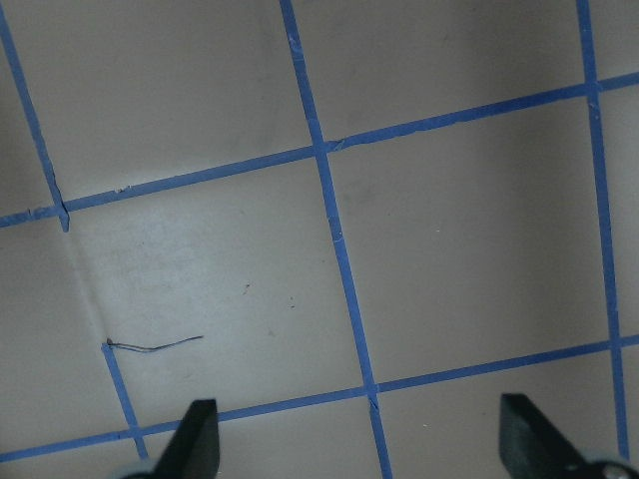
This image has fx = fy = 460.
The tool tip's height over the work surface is 28 centimetres.
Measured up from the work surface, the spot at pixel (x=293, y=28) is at 0 centimetres.
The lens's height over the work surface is 42 centimetres.
